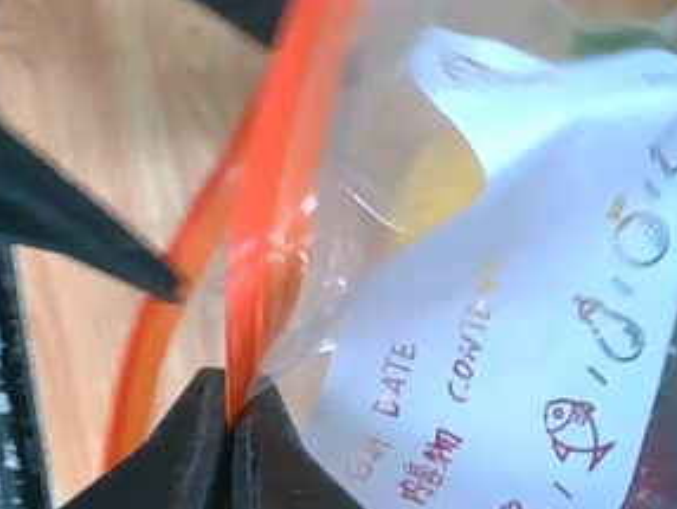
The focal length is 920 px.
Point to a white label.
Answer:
[566,318]

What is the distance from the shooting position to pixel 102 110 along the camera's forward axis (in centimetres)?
32.1

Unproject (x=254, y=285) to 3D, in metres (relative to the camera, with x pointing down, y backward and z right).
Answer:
(0.004, -0.121, -0.011)

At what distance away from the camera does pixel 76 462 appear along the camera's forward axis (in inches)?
12.40

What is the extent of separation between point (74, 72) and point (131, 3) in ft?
0.10

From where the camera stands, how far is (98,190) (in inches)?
12.59

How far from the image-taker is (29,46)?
328mm

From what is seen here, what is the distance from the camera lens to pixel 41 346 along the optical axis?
0.32 meters

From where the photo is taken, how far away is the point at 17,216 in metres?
0.18

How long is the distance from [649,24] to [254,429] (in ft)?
0.72

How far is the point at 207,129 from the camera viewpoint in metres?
0.31

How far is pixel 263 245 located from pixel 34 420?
0.751ft

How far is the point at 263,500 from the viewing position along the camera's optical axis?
0.296ft

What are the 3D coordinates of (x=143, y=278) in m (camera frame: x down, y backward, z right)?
(0.005, -0.173, -0.037)
